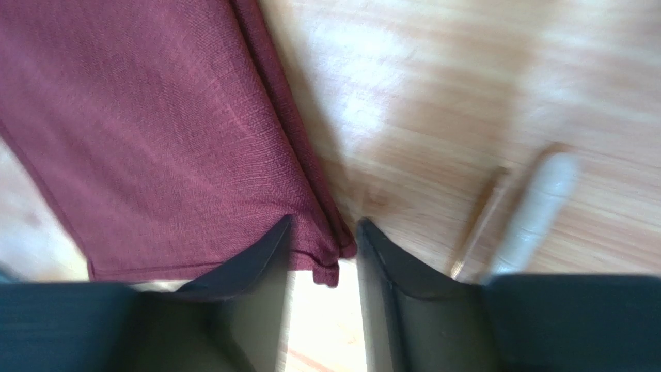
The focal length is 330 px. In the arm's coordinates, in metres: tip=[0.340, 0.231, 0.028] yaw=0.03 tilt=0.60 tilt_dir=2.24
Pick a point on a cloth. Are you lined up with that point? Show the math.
Cloth: pixel (152, 130)
Where the gripper would land if lowered vertically: (334, 212)
Error right in the image ≈ -0.108 m
Error up in the image ≈ 0.031 m
Image right, in the arm's axes = (cos(yaw), sin(yaw)) = (cos(0.03), sin(0.03)) = (1.000, 0.030)
Image up, in the arm's axes = (-sin(yaw), cos(yaw)) = (-0.030, 1.000)
Move = error right · image right + error up · image up = -0.108 · (1.000, 0.030) + 0.031 · (-0.030, 1.000) = (-0.109, 0.028) m
Target = tip + move = (0.340, 0.231) + (-0.109, 0.028) = (0.231, 0.259) m
Length of the move = √((-0.109)² + 0.028²) = 0.113 m
Lined up (within 0.02 m)? 0.113 ≥ 0.02, so no
